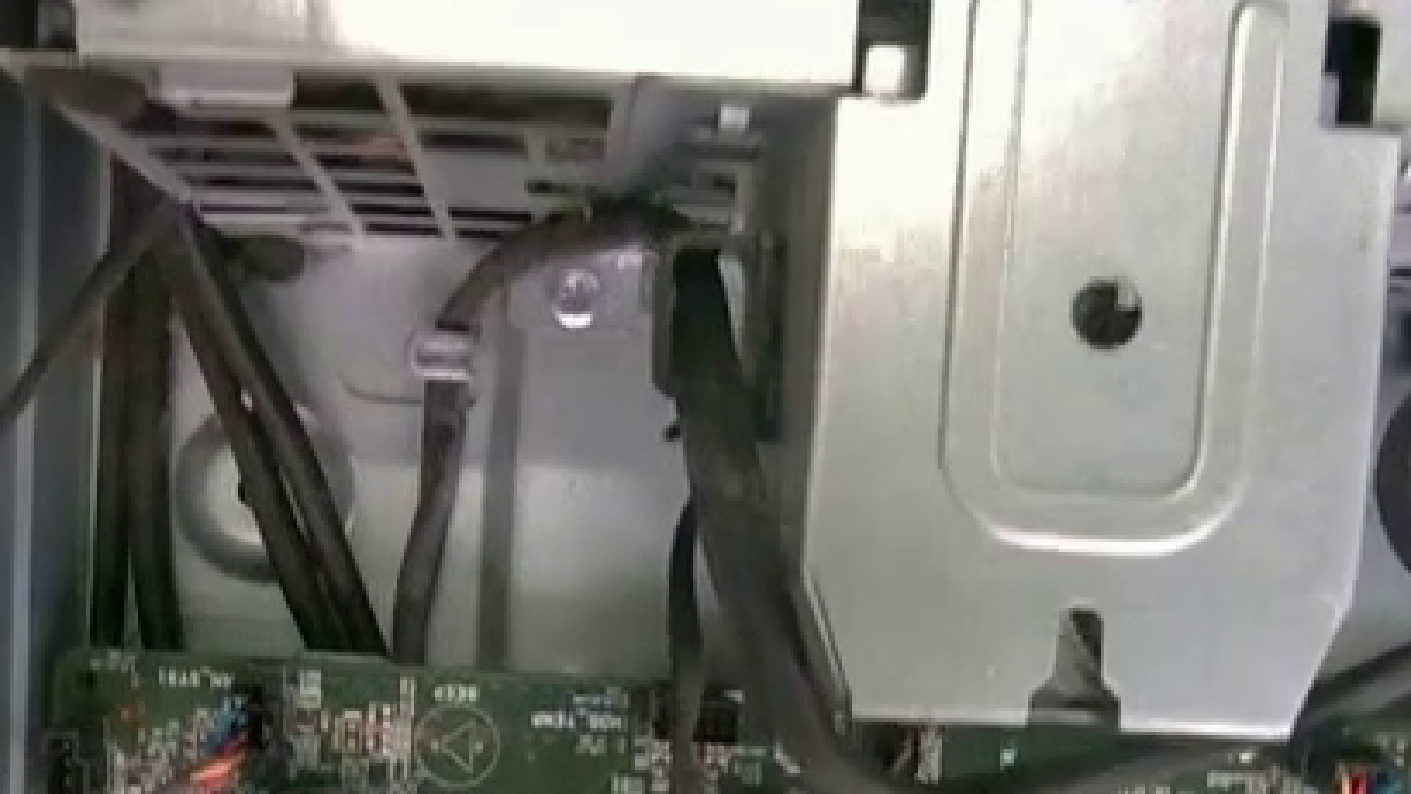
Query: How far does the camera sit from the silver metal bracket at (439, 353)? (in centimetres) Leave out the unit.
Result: 21.2
